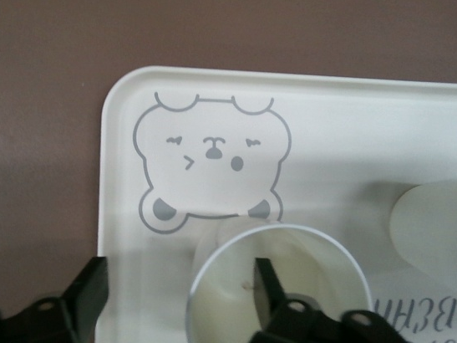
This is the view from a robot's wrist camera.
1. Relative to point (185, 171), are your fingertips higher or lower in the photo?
In the photo, the fingertips appear lower than point (185, 171).
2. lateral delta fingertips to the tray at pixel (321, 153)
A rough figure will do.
Estimate: 9 centimetres right.
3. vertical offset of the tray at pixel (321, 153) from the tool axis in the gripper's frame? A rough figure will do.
Go 6 centimetres up.
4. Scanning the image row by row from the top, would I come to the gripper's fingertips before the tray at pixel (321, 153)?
No.
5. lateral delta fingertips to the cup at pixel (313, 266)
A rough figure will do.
Estimate: 8 centimetres right.
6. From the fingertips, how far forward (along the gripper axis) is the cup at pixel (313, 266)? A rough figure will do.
That'd be 2 centimetres.
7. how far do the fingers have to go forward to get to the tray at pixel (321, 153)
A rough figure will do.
It's 6 centimetres.
